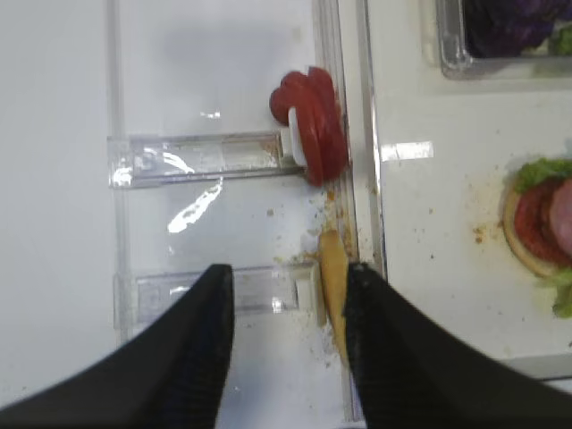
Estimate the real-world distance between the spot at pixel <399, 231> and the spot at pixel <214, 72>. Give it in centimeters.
19.3
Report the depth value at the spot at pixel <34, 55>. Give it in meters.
0.343
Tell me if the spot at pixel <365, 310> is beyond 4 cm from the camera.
yes
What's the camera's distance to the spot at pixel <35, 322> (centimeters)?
32.7
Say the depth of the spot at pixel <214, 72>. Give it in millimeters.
349
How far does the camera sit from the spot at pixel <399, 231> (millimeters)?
344
